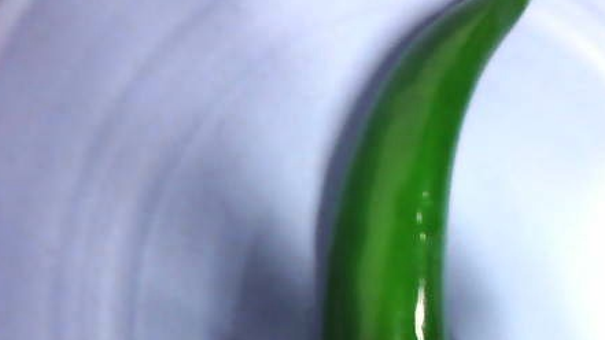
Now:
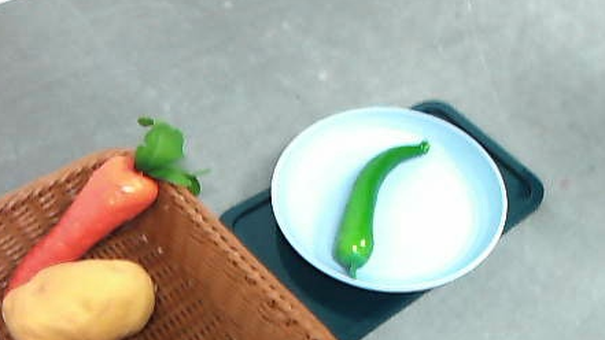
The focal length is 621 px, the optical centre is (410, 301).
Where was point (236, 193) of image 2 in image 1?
out of view
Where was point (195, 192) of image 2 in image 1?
out of view
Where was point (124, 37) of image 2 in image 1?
out of view
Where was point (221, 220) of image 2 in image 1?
out of view
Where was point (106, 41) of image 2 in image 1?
out of view
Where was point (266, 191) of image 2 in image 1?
out of view
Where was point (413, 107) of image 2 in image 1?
out of view
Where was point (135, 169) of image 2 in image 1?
out of view
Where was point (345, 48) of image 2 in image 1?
out of view
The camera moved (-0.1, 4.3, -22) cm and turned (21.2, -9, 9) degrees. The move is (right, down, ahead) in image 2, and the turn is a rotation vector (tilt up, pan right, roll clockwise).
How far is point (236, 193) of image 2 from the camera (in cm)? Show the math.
Same point in image 1: out of view, so can't triangulate
Depth ≈ 54.5 cm
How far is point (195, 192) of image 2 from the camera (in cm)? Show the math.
Same point in image 1: out of view, so can't triangulate
Depth ≈ 50.0 cm
